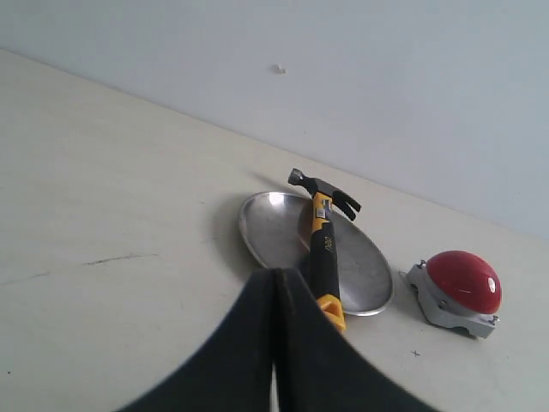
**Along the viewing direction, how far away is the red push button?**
From the viewpoint of this photo, the red push button is 482 mm away.

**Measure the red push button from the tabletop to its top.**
The red push button rises 72 mm from the tabletop.

